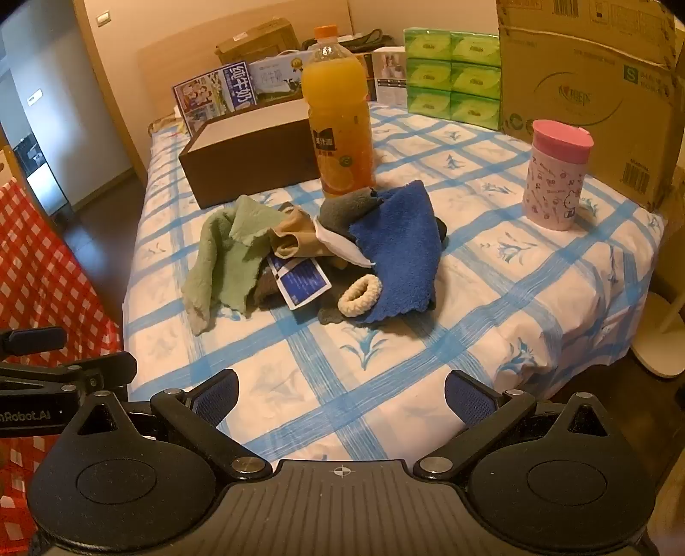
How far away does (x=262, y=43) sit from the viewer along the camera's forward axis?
127.4 cm

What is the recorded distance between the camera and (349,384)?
0.279 meters

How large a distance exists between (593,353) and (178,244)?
2.252 feet

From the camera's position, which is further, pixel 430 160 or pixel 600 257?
pixel 430 160

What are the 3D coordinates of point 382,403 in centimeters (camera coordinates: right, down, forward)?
(3.4, 9.2, 26.2)

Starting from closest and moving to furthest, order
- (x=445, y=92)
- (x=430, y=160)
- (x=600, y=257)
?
1. (x=600, y=257)
2. (x=430, y=160)
3. (x=445, y=92)

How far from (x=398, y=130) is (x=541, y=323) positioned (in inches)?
22.76

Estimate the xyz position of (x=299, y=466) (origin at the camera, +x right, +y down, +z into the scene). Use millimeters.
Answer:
(-9, 38, 63)

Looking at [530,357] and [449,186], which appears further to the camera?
[449,186]

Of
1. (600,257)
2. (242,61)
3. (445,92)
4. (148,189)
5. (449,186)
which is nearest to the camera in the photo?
(600,257)

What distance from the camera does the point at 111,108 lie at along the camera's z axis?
4.171 feet

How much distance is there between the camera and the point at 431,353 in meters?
0.287

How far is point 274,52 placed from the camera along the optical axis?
4.269 feet

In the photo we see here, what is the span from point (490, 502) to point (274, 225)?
1.155 ft

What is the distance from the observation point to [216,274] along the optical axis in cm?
38.6

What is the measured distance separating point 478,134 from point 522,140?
0.105 metres

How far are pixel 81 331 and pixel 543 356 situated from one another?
1.009 m

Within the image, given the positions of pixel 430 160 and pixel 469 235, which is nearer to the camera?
pixel 469 235

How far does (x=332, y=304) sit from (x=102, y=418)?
0.278 meters

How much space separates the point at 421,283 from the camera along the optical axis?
287mm

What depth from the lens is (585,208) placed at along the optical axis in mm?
394

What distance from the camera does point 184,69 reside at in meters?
1.306

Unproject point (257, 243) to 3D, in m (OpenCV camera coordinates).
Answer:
(-0.096, -0.058, 0.355)
